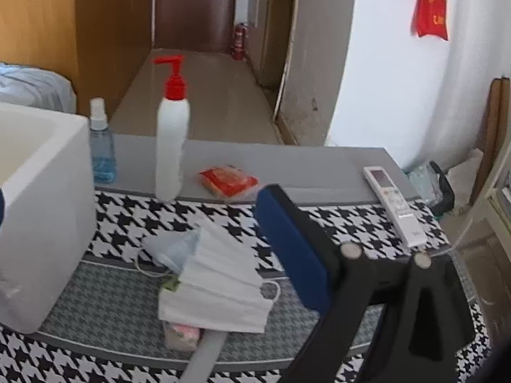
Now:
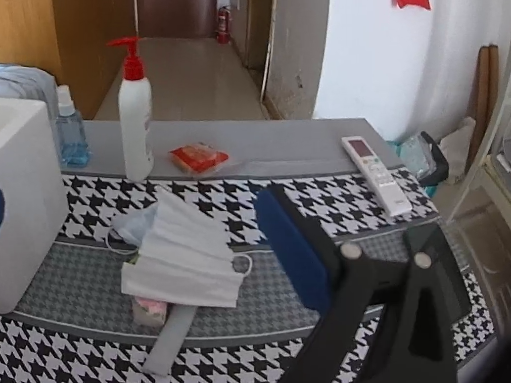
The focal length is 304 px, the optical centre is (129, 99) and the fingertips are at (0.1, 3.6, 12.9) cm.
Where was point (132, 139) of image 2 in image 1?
[167, 159]
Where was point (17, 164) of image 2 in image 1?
[56, 182]
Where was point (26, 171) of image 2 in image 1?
[64, 191]
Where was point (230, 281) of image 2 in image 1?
[260, 307]
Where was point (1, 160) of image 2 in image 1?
[43, 180]
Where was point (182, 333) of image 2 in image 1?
[212, 358]
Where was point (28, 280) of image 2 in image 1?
[53, 299]
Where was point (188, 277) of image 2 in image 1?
[221, 303]
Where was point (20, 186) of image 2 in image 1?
[56, 204]
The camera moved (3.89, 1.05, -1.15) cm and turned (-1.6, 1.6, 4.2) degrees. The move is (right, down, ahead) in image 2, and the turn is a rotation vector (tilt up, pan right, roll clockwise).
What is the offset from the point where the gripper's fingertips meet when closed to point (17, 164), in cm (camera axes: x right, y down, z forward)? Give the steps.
Same point in image 1: (56, 182)
Lens distortion: too large to triangulate
Depth by eye ≈ 25.7 cm
Right of the camera ≈ -10.2 cm
Down from the camera ≈ 5.8 cm
Offset = (right, down, depth) - fingertips = (-10.2, 5.8, 25.7) - (0.1, 3.6, 12.9) = (-10.3, 2.2, 12.8) cm
Between the fingers? no
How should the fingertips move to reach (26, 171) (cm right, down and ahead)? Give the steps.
Same point in image 1: (64, 191)
Lens distortion: too large to triangulate
Depth by eye ≈ 27.2 cm
Right of the camera ≈ -9.8 cm
Down from the camera ≈ 6.9 cm
Offset = (right, down, depth) - fingertips = (-9.8, 6.9, 27.2) - (0.1, 3.6, 12.9) = (-9.9, 3.3, 14.3) cm
Between the fingers? no
